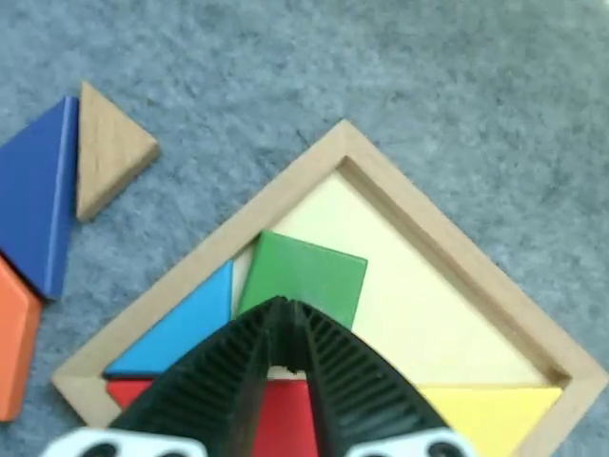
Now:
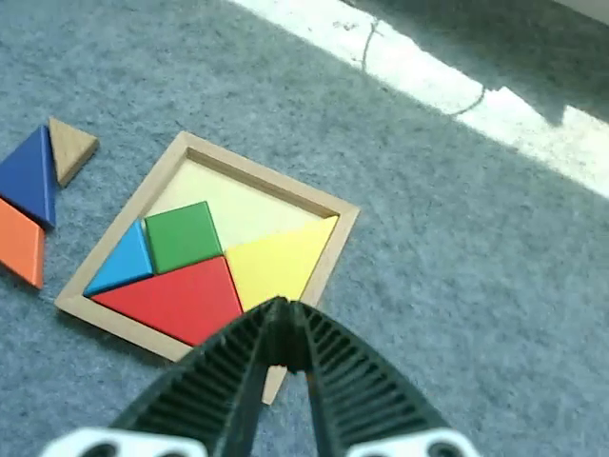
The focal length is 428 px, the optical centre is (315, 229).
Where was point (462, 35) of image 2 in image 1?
out of view
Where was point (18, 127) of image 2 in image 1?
[32, 83]
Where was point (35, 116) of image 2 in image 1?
[63, 69]
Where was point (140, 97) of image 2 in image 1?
[244, 68]
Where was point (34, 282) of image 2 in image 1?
[2, 417]
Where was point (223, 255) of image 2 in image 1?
hidden
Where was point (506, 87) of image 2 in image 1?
out of view
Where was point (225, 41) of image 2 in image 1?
out of view
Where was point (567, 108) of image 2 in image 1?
out of view
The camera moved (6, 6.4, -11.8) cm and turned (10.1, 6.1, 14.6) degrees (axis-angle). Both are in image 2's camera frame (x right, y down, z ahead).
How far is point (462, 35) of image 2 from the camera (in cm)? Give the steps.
Match in image 1: out of view, so can't triangulate
Depth by eye ~ 33.6 cm
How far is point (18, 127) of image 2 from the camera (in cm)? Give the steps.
Match in image 1: (32, 83)
Lens distortion: small
With the camera's turn undone = (32, 83) rotated by (-10.1, -6.1, -14.6) degrees = (-49, 238)
Shift in y = 238 - 127 = 111 px
Pixels from centre = 238 - 229 = 9 px
Depth = (focal length * move down - pixels from centre * move ahead) / shift = (428 * 6.4 - 9 * (-11.8)) / 111 = (2739.2 - (-106.2)) / 111 = 2845.4 / 111 = 25.6 cm
